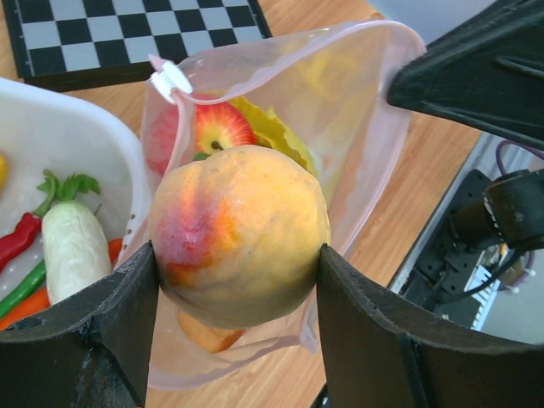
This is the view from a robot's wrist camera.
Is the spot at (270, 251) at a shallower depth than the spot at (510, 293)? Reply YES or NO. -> YES
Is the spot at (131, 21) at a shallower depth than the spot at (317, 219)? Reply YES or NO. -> NO
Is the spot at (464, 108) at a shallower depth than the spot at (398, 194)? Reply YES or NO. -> YES
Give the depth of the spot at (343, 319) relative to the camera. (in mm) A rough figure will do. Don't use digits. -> one hundred ten millimetres
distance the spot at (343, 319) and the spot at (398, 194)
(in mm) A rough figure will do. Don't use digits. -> four hundred fifty-four millimetres
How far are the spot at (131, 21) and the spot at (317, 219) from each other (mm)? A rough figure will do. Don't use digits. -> four hundred thirty-three millimetres
